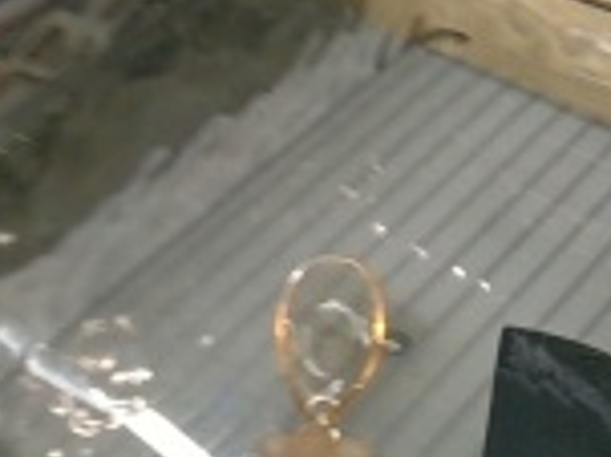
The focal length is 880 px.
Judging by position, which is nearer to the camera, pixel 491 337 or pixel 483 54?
pixel 491 337

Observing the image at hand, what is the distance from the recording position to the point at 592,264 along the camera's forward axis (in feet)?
0.859

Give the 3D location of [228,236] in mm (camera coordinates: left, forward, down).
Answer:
(24, 269, 3)

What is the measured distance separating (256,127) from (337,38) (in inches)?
1.62

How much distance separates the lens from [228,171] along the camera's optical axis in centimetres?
27.8

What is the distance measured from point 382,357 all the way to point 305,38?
0.334ft

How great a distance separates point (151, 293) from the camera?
254 mm

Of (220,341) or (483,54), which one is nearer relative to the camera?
(220,341)

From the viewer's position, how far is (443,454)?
0.719 ft

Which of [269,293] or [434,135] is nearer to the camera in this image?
[269,293]

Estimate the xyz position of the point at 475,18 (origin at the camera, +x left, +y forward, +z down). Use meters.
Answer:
(-0.056, 0.323, -0.071)

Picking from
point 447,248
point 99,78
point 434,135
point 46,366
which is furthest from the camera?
point 434,135

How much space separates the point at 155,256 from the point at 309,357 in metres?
0.058

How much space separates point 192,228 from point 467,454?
106 millimetres

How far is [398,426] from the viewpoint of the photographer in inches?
8.85

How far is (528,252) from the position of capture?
0.265m

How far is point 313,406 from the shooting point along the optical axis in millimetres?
228

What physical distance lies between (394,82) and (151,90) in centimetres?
11.4

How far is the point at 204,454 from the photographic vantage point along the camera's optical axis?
0.716 feet

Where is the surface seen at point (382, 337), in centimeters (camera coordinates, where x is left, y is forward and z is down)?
(-2.0, 24.4, 3.0)

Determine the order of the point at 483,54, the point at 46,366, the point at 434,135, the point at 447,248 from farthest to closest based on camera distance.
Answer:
the point at 483,54
the point at 434,135
the point at 447,248
the point at 46,366

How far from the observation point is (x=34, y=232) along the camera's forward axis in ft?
0.714

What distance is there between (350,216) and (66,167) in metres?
0.094
